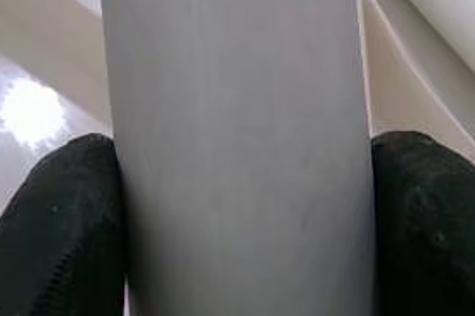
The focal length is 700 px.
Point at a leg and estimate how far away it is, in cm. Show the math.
Location: (227, 92)
Edge pixels: (112, 102), (363, 80)
Size in pixels = sqrt((363 - 112)^2 + (102 - 80)^2) = 252 px
Actual size: about 3.1 cm
Distance from the camera = focal length * actual size / size in pixels = 700 * 3.1 / 252 = 8.6 cm
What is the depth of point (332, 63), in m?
0.083
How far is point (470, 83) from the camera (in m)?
0.271
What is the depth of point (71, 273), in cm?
6.8
